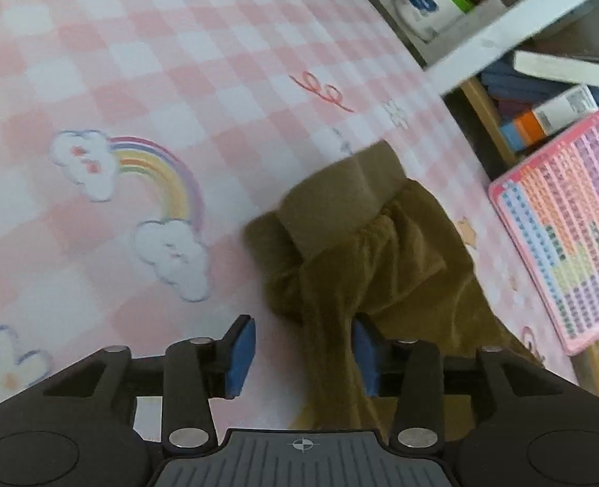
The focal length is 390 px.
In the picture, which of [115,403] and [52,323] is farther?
[52,323]

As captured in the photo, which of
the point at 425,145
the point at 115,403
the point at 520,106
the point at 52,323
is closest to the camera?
the point at 115,403

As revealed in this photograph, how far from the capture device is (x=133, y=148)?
7.07 inches

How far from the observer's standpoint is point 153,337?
0.157 meters

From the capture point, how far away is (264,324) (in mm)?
194

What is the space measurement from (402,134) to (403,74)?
4.64 inches

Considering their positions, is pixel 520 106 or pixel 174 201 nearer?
pixel 174 201

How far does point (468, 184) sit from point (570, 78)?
19.9 centimetres

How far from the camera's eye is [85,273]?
0.481ft

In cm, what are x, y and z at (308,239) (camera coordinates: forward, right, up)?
(16.6, 0.4, 0.2)

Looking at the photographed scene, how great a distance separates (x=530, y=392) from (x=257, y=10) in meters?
0.327

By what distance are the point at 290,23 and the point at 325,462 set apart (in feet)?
1.136

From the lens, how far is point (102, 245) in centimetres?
15.6

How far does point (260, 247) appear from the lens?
209 mm

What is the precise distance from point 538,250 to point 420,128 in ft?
0.789

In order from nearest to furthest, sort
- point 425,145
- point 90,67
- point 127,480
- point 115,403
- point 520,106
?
1. point 127,480
2. point 115,403
3. point 90,67
4. point 425,145
5. point 520,106

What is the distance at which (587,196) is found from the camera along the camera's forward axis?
1.371 feet

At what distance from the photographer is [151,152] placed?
0.609 feet

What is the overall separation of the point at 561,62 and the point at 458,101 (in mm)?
184

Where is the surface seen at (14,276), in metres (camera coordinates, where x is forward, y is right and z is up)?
(0.126, -0.114, -0.014)

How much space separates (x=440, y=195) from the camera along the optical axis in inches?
14.43

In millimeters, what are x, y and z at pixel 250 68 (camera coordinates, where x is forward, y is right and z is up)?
(256, -35, 123)
